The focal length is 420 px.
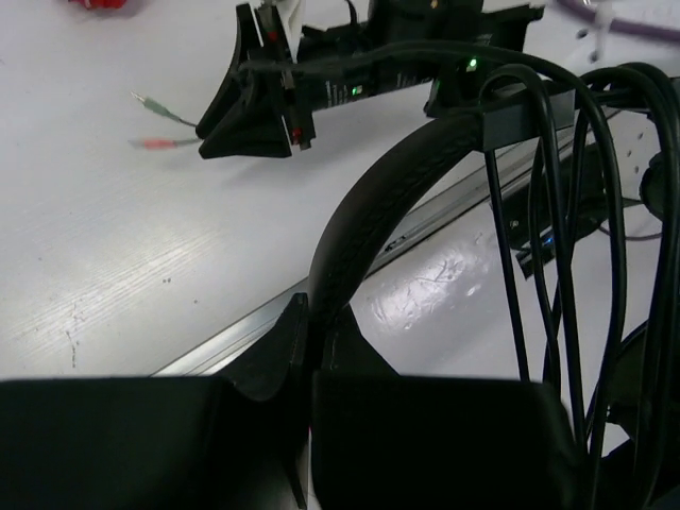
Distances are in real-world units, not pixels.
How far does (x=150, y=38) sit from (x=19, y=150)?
0.627 ft

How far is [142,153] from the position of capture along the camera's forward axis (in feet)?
1.57

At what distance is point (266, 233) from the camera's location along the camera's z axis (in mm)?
513

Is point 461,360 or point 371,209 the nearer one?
point 371,209

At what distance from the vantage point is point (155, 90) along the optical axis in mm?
484

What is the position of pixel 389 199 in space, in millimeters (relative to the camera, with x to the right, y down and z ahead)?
(12, -14, 101)

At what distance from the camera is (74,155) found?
0.46 meters

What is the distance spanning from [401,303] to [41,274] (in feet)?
1.38

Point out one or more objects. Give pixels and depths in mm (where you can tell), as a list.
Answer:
- headband [387, 186]: 101 mm
- wound strands [564, 245]

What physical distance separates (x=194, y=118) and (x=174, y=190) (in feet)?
0.30

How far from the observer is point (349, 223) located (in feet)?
0.34

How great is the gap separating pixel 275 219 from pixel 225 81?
0.20m

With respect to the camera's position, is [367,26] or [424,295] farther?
[424,295]

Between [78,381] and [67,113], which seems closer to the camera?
[78,381]

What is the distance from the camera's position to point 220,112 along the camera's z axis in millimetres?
351

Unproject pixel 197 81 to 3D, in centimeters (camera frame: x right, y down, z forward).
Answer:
(-17.1, -21.2, 49.6)

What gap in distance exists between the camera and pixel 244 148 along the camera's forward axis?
0.36 meters

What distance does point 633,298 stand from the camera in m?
0.65
